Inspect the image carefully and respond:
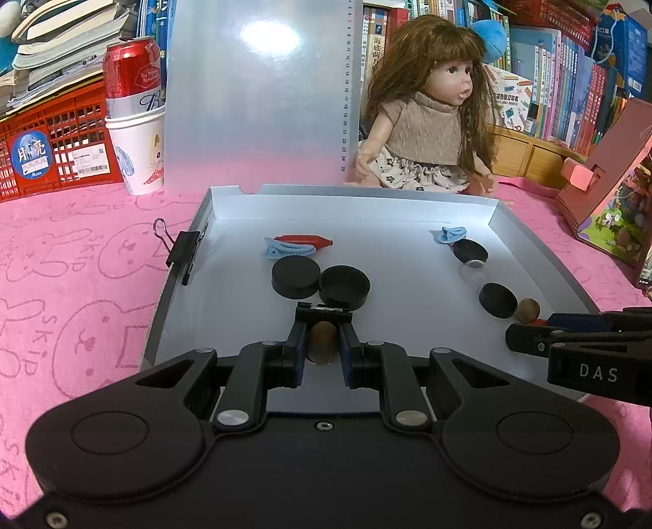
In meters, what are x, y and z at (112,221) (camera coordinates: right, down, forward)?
(-0.220, -0.036, 0.259)

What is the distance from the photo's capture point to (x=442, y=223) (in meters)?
0.294

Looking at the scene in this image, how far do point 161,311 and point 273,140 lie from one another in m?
0.235

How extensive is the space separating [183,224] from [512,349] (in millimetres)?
292

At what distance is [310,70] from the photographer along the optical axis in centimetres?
29.5

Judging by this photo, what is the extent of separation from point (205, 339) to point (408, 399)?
5.28 inches

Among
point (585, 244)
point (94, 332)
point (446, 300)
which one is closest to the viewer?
point (94, 332)

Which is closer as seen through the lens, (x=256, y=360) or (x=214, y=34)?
(x=256, y=360)

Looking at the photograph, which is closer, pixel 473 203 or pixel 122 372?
pixel 122 372

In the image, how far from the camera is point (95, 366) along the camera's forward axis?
0.451 feet

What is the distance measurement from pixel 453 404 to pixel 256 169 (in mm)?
311

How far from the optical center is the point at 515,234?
268 mm

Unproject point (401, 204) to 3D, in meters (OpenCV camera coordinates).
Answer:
(0.074, -0.049, 0.281)

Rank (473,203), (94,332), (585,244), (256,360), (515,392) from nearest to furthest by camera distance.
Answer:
(515,392), (256,360), (94,332), (473,203), (585,244)

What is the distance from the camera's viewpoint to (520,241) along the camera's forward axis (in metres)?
0.262

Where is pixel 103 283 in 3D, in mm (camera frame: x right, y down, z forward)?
(-172, 21, 191)

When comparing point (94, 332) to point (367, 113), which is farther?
point (367, 113)

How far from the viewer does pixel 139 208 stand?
0.281m

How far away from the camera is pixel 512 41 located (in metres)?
0.369

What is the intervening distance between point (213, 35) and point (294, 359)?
0.349 meters

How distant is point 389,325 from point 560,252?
0.912ft

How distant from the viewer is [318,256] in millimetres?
234

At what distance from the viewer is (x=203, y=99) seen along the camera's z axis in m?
0.287
